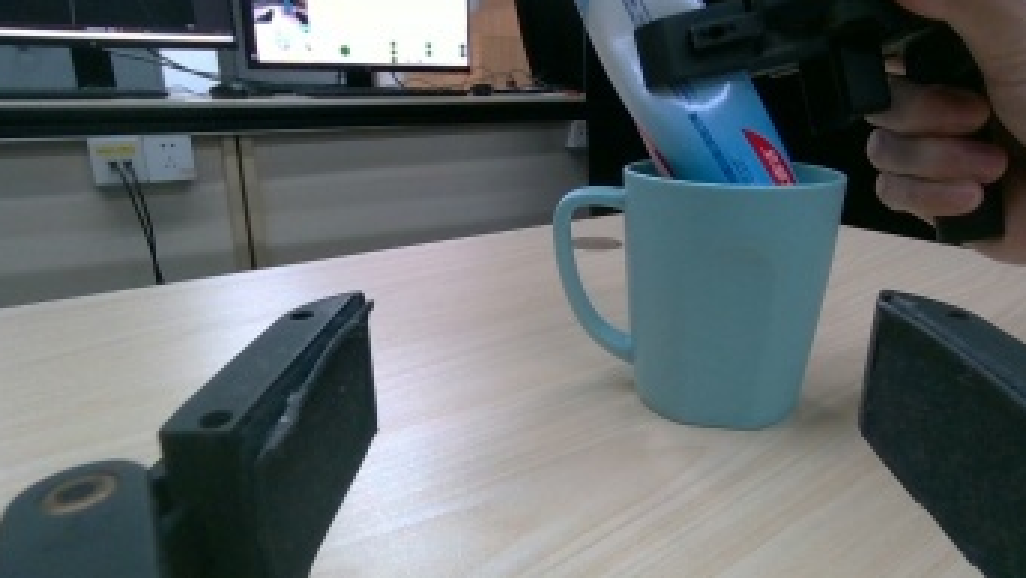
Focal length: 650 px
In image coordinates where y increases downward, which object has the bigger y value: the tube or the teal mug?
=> the teal mug
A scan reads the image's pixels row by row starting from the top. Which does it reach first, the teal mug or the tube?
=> the tube
